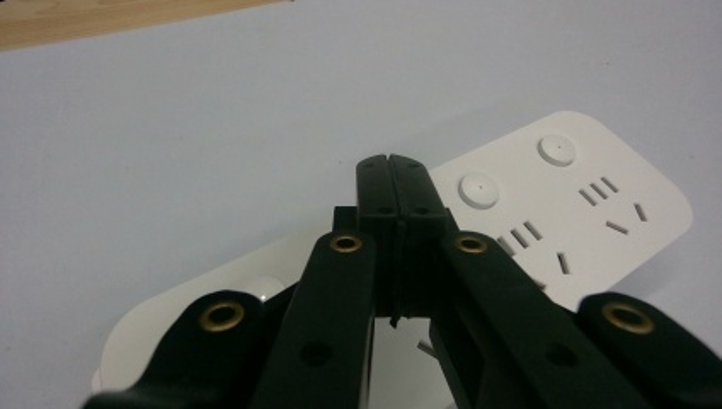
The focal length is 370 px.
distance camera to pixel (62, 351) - 0.13 m
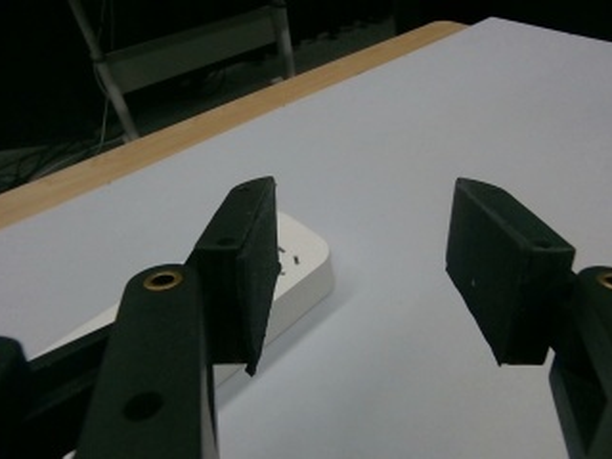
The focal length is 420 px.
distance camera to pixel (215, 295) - 0.08 m
